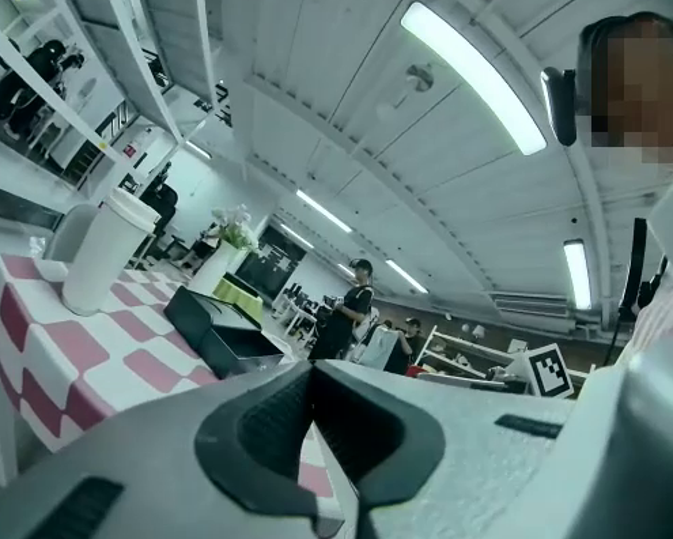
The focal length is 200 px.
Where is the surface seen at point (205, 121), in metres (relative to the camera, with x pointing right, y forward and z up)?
(-1.058, 1.271, 1.245)

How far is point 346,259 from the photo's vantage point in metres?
5.14

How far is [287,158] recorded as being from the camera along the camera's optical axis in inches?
135.90

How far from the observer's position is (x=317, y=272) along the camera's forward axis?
4844 millimetres

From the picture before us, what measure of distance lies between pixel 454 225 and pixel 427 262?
4.668 ft

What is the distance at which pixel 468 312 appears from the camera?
13.942 ft

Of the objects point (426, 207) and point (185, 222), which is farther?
point (185, 222)

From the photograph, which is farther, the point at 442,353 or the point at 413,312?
the point at 413,312

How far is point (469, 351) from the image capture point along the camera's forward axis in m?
3.58

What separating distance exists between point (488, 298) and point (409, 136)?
10.373 feet

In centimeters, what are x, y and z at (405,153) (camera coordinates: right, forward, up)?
(83.1, 216.4, 133.1)

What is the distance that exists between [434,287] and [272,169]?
4.50 meters

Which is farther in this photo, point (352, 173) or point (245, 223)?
point (352, 173)

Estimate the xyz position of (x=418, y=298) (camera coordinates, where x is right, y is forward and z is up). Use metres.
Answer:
(2.047, 5.067, -0.734)

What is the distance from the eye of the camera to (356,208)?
3824 millimetres

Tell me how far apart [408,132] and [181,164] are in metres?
4.85

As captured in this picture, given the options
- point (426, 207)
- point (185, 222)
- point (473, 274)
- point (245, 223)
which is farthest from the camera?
point (185, 222)

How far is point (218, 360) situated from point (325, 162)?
10.872ft

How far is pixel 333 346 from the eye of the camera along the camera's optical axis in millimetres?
2223

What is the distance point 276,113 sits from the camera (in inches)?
98.42

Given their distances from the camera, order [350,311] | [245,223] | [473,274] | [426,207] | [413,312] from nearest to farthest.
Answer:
[245,223]
[350,311]
[426,207]
[473,274]
[413,312]

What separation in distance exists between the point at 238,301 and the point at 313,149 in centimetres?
251.1

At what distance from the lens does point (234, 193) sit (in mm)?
4174
